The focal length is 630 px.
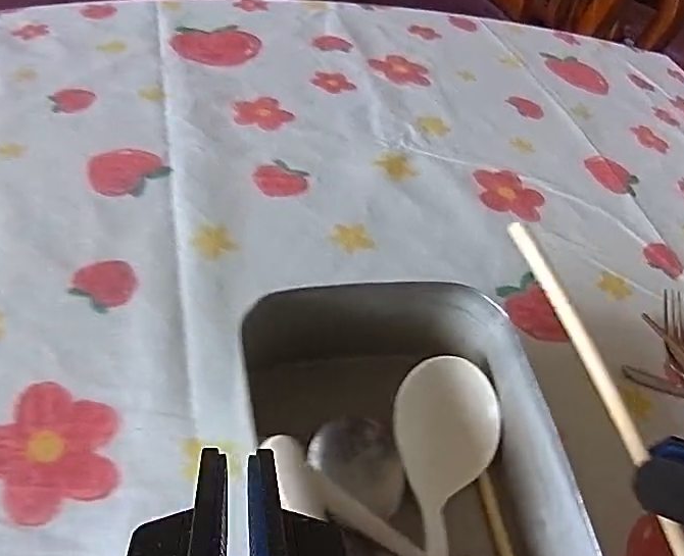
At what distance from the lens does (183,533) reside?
92 mm

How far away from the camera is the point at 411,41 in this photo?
588 millimetres

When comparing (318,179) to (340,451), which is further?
(318,179)

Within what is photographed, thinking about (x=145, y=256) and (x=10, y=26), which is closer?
(x=145, y=256)

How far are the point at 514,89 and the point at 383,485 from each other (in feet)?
1.42

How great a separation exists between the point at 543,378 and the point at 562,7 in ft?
2.57

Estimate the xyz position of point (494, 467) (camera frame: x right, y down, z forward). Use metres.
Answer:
(0.073, 0.087, 0.278)

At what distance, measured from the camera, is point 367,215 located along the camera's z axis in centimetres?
38.9

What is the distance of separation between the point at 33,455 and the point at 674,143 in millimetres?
623

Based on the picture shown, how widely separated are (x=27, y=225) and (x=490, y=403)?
27.1 cm

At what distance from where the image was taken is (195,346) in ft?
0.98

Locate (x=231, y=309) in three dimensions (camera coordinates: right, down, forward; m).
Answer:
(-0.057, 0.016, 0.319)

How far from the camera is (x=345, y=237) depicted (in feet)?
1.22

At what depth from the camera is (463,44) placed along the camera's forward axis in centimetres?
61.1

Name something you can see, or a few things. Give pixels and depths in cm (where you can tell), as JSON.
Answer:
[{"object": "clear spoon", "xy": [360, 454]}, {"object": "metal tray", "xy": [520, 426], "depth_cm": 26.4}, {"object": "white spoon", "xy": [440, 423], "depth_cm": 26.9}]

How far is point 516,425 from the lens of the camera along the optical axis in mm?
267

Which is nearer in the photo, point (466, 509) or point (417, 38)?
point (466, 509)

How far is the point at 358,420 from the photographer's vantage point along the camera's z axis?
0.892ft
